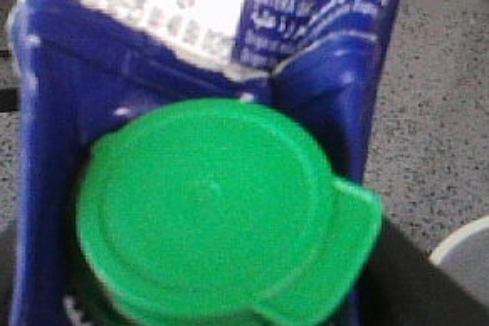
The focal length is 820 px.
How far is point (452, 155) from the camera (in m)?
0.361
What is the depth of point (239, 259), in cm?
8.4
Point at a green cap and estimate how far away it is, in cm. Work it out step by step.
Pixel: (219, 222)
Edges: (78, 217), (380, 217)
Span in the image = 380 - 78 = 302 px
True span ≈ 3.2 cm
Distance from the camera = focal length · true span / span in the image = 820 · 3.2 / 302 = 8.7 cm
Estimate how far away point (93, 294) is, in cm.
8.8
